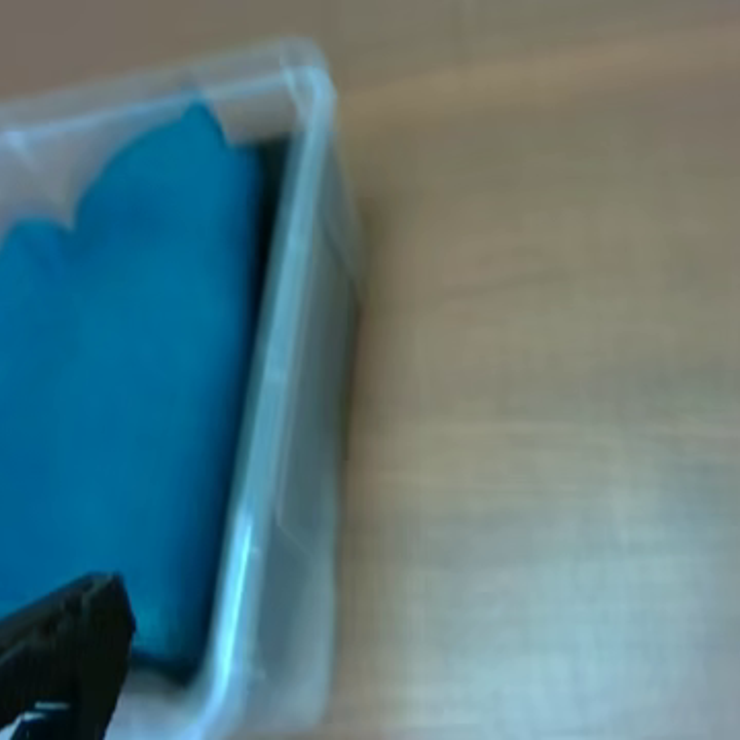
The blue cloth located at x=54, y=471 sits 11 inches from the gripper's fingertips.
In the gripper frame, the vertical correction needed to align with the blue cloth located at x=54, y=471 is 4 inches down.
